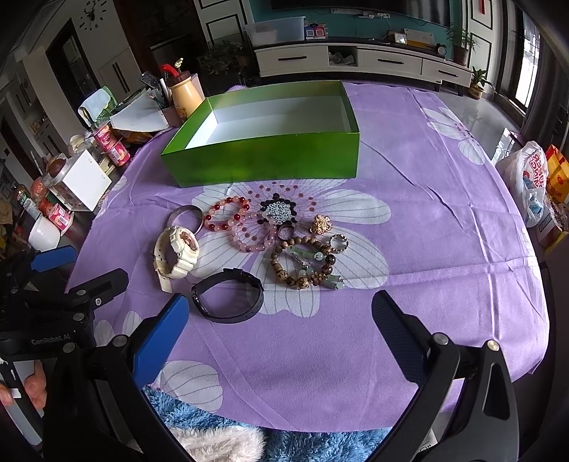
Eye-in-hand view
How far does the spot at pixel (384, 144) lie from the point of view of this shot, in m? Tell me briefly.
0.317 m.

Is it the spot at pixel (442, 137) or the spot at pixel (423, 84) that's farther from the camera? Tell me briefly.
the spot at pixel (423, 84)

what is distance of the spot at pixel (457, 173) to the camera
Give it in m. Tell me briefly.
Approximately 0.259 m.

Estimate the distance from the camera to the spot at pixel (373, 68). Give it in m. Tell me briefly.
Looks like 1.348 m.

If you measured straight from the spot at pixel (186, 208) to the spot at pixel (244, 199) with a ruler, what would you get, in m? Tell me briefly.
The distance is about 0.092 m.

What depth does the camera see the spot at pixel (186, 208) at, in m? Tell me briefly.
Roughly 0.301 m from the viewpoint.

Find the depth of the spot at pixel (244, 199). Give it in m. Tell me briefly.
It's 0.289 m away.

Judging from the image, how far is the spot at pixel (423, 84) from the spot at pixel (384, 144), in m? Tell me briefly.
My estimate is 1.948 m.

